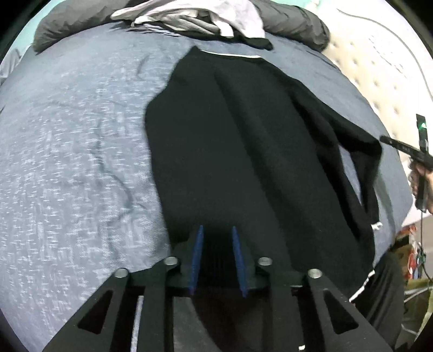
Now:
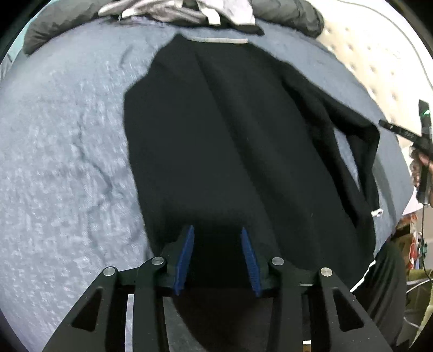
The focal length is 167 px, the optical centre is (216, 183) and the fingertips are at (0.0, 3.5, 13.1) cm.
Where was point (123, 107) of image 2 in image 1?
[143, 119]
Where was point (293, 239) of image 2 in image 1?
[302, 249]
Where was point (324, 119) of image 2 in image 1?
[329, 136]
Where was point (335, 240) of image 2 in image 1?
[339, 251]
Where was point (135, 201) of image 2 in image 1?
[159, 215]
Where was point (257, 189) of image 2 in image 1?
[269, 199]
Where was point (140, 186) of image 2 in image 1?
[163, 199]
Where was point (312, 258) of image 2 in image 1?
[320, 267]
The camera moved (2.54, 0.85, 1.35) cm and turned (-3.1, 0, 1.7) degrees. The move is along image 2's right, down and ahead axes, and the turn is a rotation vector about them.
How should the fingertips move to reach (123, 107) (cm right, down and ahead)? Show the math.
In image 1: (143, 119)
Lens distortion: too large to triangulate
Estimated depth ≈ 20.1 cm
Right of the camera ≈ -13.8 cm
Down from the camera ≈ -11.4 cm
From the fingertips = (right, down, depth) − fingertips = (-13.8, -11.4, 20.1) − (0.0, 3.5, 13.1) = (-13.8, -14.9, 7.0) cm
Between the fingers? no
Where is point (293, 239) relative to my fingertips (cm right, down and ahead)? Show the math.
In image 1: (302, 249)
Lens distortion: too large to triangulate
Estimated depth ≈ 17.6 cm
Right of the camera ≈ 9.2 cm
Down from the camera ≈ 6.6 cm
From the fingertips = (right, down, depth) − fingertips = (9.2, 6.6, 17.6) − (0.0, 3.5, 13.1) = (9.2, 3.1, 4.5) cm
Between the fingers? no
